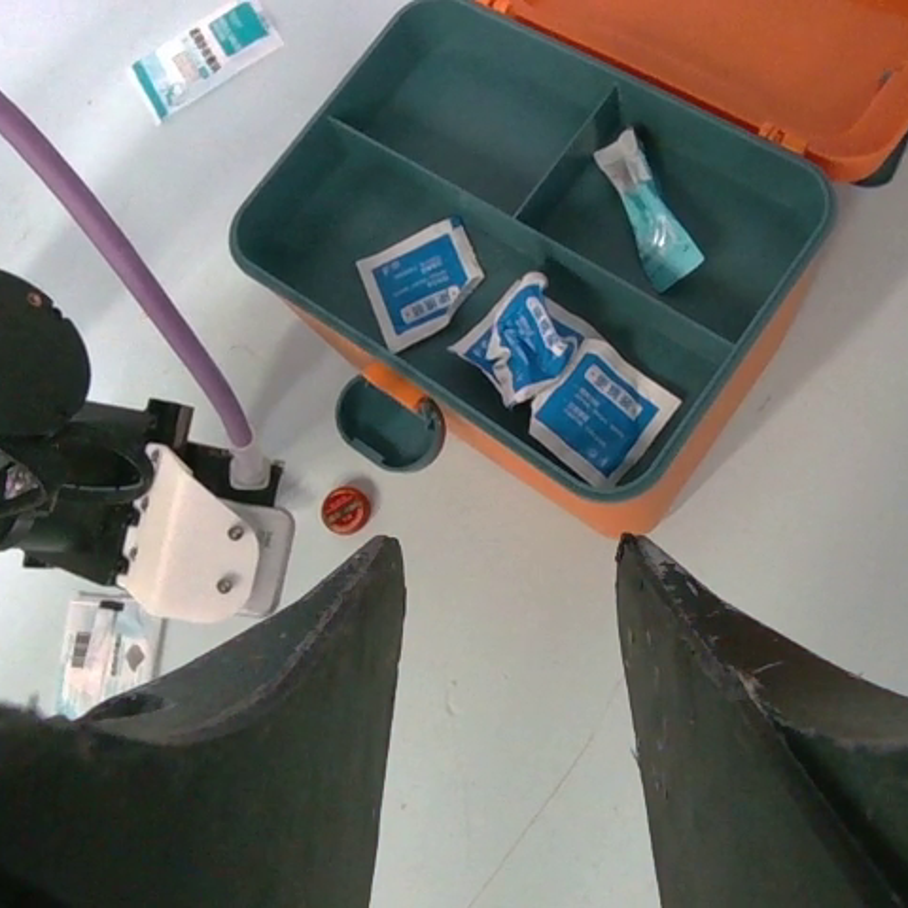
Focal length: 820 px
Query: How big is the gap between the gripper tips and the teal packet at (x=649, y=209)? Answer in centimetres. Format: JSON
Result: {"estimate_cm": 23}
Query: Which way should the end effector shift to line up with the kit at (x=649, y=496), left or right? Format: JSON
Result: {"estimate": "right"}
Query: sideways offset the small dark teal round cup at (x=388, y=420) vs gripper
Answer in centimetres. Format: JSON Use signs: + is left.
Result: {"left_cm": 5}
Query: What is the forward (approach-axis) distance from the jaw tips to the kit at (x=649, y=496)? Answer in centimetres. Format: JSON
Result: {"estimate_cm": 10}
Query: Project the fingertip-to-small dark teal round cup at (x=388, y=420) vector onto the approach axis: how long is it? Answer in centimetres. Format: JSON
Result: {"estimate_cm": 14}
